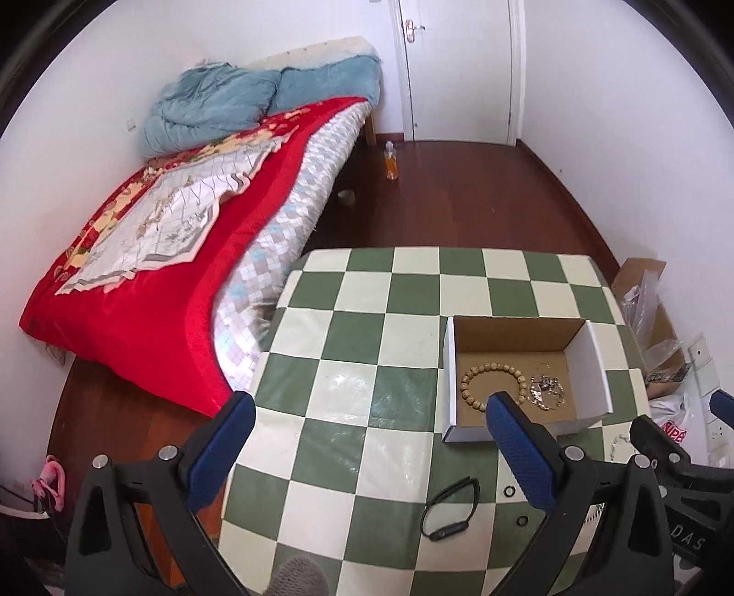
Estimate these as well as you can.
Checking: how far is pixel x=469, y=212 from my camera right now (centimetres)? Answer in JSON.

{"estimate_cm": 127.9}

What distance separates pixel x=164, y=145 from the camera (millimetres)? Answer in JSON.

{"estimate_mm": 1227}

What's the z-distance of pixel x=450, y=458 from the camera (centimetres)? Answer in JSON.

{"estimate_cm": 26.8}

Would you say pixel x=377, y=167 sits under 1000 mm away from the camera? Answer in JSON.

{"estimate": false}

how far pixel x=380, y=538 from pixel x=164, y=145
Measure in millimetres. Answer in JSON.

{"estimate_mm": 2137}

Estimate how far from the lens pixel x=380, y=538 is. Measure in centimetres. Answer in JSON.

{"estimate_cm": 22.2}

